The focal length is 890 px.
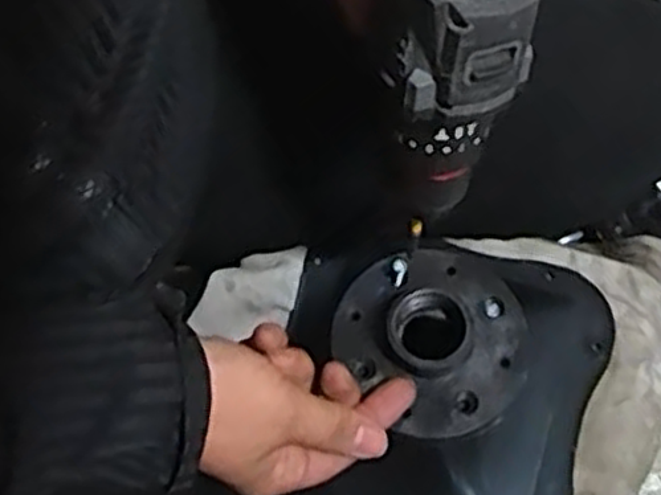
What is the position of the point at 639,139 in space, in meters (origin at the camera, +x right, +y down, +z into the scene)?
(0.249, -0.088, 0.710)

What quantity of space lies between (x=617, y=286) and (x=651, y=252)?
48 mm

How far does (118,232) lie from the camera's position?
357 mm

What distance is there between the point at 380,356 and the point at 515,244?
147 mm

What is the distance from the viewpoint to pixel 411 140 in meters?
0.353

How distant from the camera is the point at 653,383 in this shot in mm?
525

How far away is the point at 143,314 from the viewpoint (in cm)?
35.1

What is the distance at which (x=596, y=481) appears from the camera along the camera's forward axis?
48.6cm

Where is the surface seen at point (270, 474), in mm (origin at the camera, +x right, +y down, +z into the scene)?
(-25, 93, 384)

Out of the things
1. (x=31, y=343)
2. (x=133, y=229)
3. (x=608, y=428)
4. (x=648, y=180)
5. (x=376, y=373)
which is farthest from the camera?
(x=648, y=180)

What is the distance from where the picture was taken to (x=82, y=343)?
335 mm

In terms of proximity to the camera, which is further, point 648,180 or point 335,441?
point 648,180

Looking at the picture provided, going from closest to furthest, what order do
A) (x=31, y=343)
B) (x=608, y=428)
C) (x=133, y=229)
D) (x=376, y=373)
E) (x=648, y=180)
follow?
(x=31, y=343)
(x=133, y=229)
(x=376, y=373)
(x=608, y=428)
(x=648, y=180)

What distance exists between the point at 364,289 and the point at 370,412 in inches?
2.80

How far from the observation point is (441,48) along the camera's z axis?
30.4 centimetres

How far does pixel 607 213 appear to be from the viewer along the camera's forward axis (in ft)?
2.375

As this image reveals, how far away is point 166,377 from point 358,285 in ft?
0.484

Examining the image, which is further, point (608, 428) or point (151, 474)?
point (608, 428)

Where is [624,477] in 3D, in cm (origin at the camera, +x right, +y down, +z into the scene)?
(15.9, 12.3, 49.7)

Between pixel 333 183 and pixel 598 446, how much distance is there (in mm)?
201

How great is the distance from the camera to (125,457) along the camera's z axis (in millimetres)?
342

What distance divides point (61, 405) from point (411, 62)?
0.579 ft

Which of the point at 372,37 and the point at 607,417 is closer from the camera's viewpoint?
the point at 372,37
